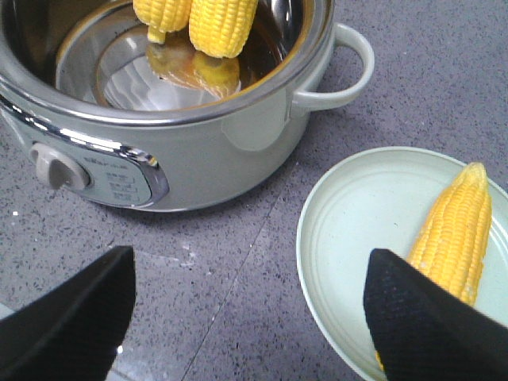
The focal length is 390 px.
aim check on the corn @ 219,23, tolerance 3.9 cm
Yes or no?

no

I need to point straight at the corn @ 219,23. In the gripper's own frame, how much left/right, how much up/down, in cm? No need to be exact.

left by 2 / up by 7

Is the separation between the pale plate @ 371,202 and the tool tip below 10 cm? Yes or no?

no

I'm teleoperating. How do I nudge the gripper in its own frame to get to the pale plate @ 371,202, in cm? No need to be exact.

right by 10 / down by 7 / forward by 21

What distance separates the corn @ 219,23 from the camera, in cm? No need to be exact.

30

